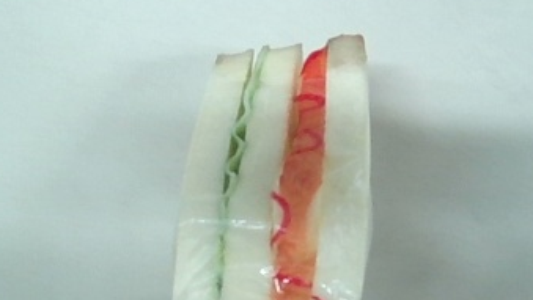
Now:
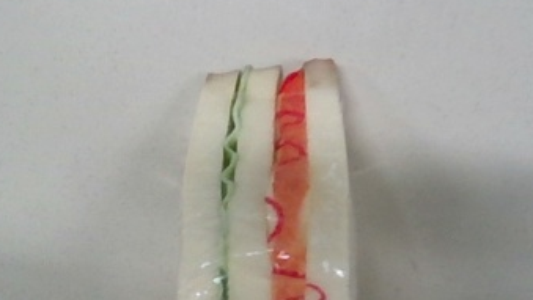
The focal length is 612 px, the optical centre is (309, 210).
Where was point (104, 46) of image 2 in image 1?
[179, 35]
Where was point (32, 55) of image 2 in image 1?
[110, 50]
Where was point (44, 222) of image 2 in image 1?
[131, 206]
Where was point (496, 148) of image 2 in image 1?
out of view
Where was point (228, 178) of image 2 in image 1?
moved
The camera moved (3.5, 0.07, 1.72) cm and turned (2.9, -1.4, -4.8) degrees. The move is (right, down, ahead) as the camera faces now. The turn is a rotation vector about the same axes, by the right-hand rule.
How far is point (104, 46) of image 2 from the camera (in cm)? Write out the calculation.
Same point in image 1: (179, 35)
Lens distortion: small
With the camera's turn undone = (179, 35) rotated by (-2.9, 1.4, 4.8) degrees = (210, 59)
Parallax in x = 210 - 104 = 106 px
Pixels from centre = 210 - 309 = -99 px
Depth = (focal length × move right - pixels from centre × move ahead) / parallax = (612 × 3.5 - (-99) × 1.72) / 106 = (2142 - (-170.28)) / 106 = 2312.28 / 106 = 21.8 cm
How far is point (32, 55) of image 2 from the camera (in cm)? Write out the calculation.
Same point in image 1: (110, 50)
Lens distortion: small
With the camera's turn undone = (110, 50) rotated by (-2.9, 1.4, 4.8) degrees = (141, 69)
Parallax in x = 141 - 32 = 109 px
Pixels from centre = 141 - 309 = -168 px
Depth = (focal length × move right - pixels from centre × move ahead) / parallax = (612 × 3.5 - (-168) × 1.72) / 109 = (2142 - (-288.96)) / 109 = 2430.96 / 109 = 22.3 cm
